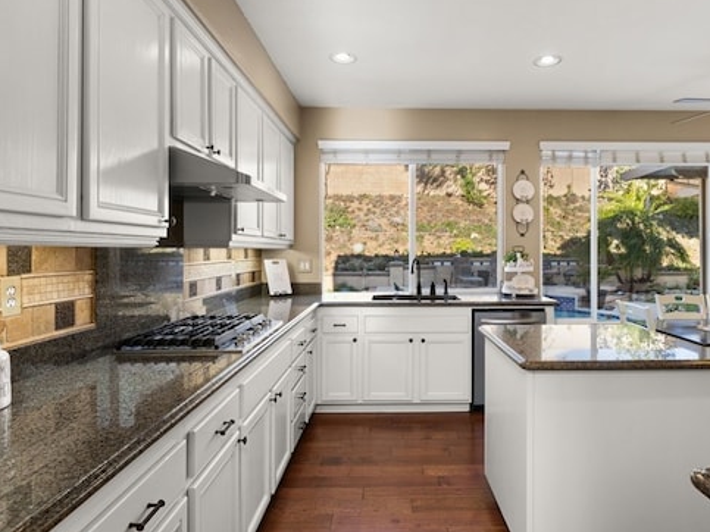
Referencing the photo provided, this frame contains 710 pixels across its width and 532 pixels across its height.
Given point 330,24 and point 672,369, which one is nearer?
point 672,369

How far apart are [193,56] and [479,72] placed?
2.17 meters

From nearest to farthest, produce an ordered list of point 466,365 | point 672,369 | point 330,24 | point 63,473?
1. point 63,473
2. point 672,369
3. point 330,24
4. point 466,365

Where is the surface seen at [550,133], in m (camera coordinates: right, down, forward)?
(1.82, -1.23, 4.32)

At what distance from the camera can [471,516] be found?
91.6 inches

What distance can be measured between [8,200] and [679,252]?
16.6ft

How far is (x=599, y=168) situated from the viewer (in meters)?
4.36

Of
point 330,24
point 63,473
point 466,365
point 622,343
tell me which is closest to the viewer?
point 63,473

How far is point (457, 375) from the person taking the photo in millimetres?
3790

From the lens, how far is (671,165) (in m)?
4.25

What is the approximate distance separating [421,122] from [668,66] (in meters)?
1.97

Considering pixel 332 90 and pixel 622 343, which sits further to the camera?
pixel 332 90

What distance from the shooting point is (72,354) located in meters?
1.80

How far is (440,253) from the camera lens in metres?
4.50

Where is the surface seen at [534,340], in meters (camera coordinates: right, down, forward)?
(0.80, 0.33, 2.09)

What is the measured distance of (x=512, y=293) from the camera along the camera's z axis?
4075 mm

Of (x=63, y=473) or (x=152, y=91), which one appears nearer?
(x=63, y=473)

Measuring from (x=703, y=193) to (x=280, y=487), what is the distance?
450cm

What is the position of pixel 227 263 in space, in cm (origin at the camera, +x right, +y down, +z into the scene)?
(-90, -2, 353)

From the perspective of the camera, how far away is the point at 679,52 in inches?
117

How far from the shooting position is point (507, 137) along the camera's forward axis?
14.3ft

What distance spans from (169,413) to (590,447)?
1.44 metres

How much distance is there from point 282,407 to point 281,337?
400 millimetres
